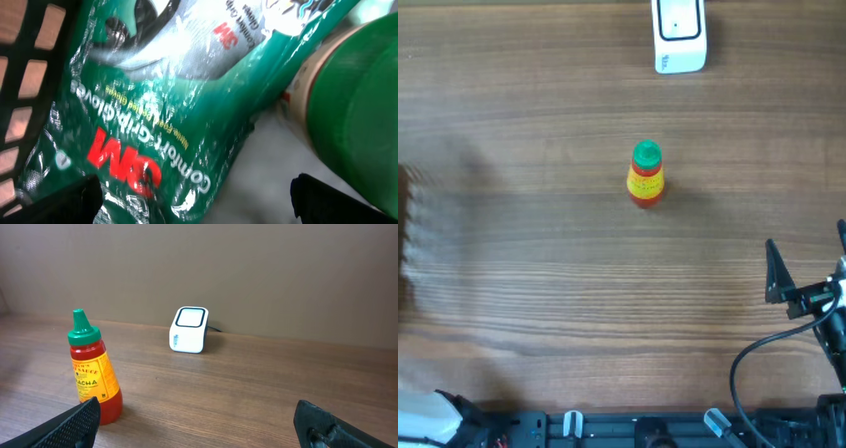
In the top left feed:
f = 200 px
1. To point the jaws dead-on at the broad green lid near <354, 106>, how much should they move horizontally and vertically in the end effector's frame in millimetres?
right by 46 millimetres, then up by 48 millimetres
